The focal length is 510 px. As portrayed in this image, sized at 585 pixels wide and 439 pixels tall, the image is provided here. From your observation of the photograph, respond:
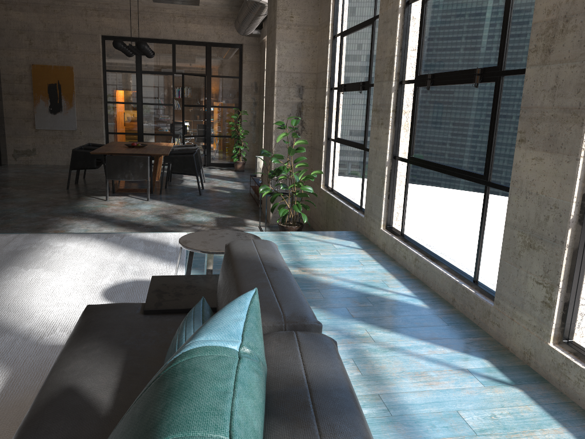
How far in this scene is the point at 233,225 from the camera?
706 centimetres

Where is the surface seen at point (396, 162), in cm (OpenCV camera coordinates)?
(89, -49, 435)

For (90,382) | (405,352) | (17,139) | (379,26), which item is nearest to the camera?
(90,382)

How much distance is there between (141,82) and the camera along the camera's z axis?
41.4 feet

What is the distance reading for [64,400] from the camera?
1.42 metres

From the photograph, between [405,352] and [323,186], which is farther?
[323,186]

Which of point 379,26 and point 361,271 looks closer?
point 361,271

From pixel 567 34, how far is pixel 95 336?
2.33m

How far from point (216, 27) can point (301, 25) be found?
253 inches

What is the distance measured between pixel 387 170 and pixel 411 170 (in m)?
0.38

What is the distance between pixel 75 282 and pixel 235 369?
2.88 metres

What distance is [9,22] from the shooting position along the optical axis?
38.1 ft

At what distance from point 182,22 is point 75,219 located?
7090mm

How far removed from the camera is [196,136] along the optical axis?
12.9 meters

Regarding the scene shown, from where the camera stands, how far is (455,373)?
2410 millimetres

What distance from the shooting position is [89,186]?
971cm

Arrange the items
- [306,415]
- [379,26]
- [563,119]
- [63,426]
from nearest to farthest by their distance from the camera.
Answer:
[306,415]
[63,426]
[563,119]
[379,26]

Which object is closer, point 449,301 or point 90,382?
point 90,382

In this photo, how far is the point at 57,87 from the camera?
1206 centimetres

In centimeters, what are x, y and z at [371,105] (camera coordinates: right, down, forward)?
(77, -112, 497)

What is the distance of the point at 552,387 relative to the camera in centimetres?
232

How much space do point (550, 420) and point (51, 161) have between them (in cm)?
1269

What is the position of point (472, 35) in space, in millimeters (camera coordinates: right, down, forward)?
(1120, -1149, 3159)
